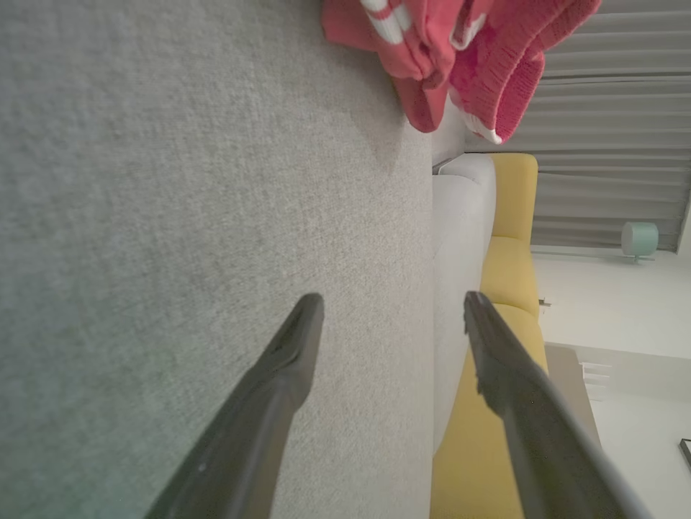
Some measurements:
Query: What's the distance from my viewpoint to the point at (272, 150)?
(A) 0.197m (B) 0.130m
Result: (B) 0.130m
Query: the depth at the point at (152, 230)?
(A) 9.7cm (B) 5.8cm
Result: (A) 9.7cm
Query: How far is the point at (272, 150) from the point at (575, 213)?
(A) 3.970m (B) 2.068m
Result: (A) 3.970m
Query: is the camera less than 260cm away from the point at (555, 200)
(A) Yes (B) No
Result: (B) No
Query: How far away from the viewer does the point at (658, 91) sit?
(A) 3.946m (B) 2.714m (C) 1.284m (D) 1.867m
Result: (B) 2.714m
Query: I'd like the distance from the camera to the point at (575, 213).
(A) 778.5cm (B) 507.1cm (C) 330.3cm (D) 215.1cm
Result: (C) 330.3cm
